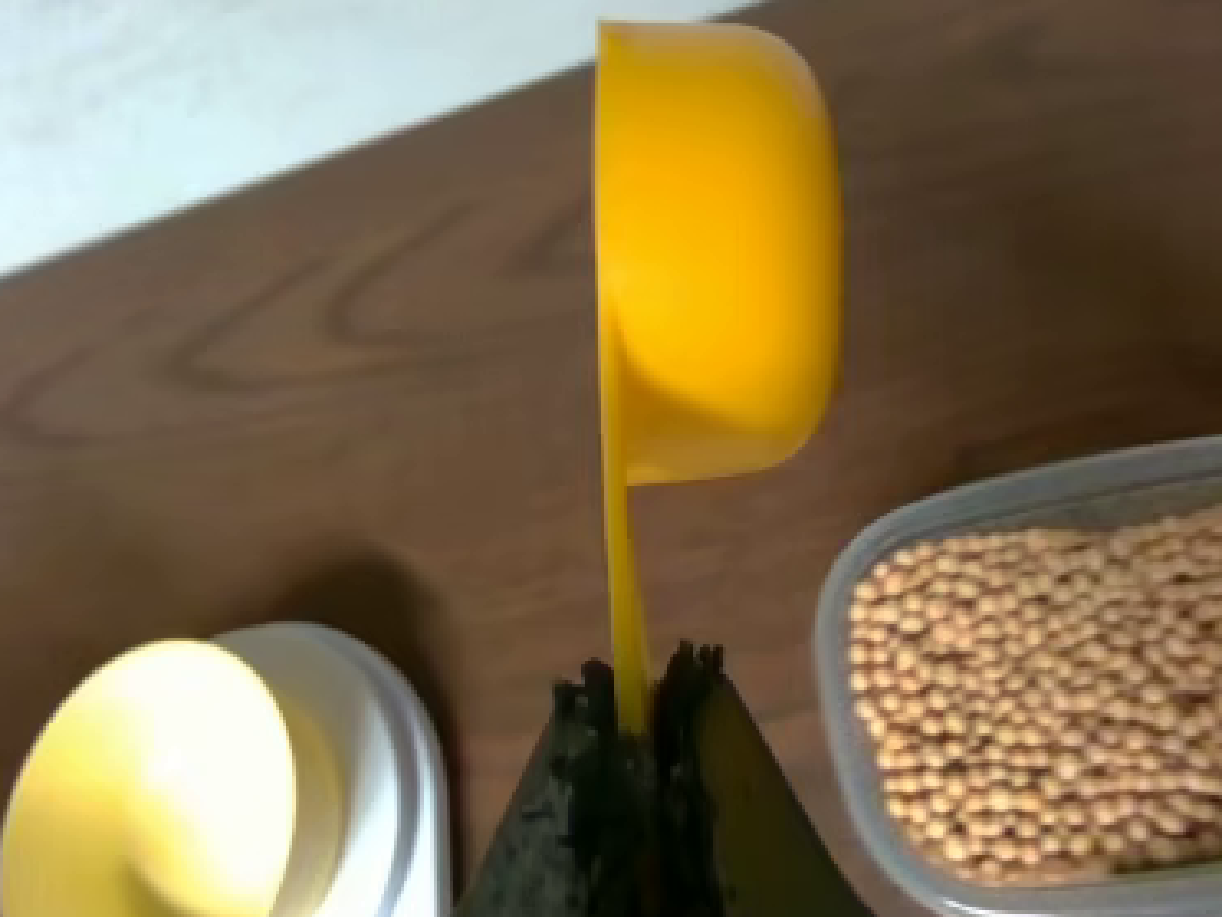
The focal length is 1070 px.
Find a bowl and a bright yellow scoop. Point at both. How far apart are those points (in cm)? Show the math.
Bowl: at (1128, 488), depth ≈ 30.3 cm
Bright yellow scoop: at (717, 175), depth ≈ 10.9 cm
Offset in the image plane ≈ 14.4 cm
Depth offset = 30.3 − 10.9 = 19.4 cm
Distance = √(offset in the image plane² + depth offset²) = √(14.4² + 19.4²) = 24.2 cm
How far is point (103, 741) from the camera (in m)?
0.381
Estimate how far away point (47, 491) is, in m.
0.541
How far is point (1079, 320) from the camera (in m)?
0.399
